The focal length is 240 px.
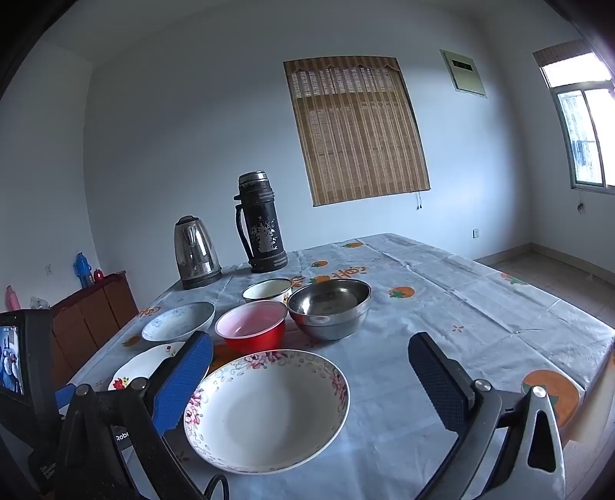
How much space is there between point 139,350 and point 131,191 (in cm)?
228.2

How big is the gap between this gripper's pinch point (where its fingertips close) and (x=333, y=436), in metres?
0.10

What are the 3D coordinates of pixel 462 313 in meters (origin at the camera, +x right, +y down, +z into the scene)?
(0.246, 0.079, 0.319)

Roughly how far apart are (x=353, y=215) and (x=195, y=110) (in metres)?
1.84

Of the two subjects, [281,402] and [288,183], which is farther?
[288,183]

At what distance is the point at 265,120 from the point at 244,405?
84.79 inches

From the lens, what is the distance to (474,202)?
6.890 ft

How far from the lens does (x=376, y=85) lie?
5.835 ft

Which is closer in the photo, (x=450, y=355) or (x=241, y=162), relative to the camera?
(x=450, y=355)

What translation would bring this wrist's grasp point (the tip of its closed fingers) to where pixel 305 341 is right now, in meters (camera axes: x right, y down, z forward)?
(-0.009, 0.081, 0.221)

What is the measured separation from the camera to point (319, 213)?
204.8 cm

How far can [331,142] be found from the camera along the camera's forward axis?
1925 millimetres

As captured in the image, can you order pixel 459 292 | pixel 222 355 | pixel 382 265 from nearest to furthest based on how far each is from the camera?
pixel 222 355
pixel 459 292
pixel 382 265

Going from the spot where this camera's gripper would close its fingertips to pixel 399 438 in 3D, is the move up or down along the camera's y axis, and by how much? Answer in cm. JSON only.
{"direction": "down", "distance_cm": 11.9}

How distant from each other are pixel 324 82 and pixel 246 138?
0.94 meters

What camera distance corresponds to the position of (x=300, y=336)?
0.37m

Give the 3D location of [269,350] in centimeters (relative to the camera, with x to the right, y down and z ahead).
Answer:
(-5.7, 12.0, 31.5)

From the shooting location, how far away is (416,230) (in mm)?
2143

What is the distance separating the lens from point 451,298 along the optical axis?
371 millimetres

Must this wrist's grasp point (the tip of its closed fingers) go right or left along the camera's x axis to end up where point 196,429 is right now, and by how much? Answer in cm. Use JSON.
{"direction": "left", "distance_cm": 11.6}

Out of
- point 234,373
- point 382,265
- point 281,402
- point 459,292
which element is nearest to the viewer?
point 281,402

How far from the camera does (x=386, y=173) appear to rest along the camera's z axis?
79.11 inches

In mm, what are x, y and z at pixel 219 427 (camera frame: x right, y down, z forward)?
(-97, 173, 195)

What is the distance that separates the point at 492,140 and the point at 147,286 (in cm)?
431.8

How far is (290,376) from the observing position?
266 millimetres

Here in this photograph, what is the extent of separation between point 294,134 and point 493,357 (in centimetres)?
210.1

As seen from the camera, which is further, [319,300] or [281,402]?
[319,300]
